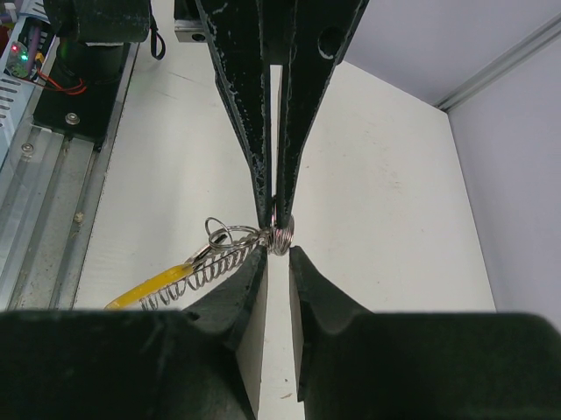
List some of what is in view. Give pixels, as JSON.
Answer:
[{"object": "coiled ring", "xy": [280, 234]}]

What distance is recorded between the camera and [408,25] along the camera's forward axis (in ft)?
2.28

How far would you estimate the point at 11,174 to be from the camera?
1.097ft

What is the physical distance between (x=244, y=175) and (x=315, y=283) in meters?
0.38

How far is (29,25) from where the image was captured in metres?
0.40

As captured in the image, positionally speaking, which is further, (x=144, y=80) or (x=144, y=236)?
(x=144, y=80)

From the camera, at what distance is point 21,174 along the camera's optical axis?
1.110 feet

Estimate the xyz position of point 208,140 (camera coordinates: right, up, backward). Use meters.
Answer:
(-0.100, 0.098, -0.463)

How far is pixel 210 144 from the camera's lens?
463mm

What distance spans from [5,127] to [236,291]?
38.9cm

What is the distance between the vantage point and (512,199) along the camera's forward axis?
2.262 feet

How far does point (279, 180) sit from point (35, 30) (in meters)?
0.45

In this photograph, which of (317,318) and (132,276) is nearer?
(317,318)

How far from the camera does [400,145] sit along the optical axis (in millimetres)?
690

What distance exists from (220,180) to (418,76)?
0.62 metres

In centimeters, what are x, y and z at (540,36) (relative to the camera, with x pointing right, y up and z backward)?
(53.4, 36.4, -69.8)

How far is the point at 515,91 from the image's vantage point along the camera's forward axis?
73.5 centimetres

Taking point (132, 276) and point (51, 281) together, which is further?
point (132, 276)
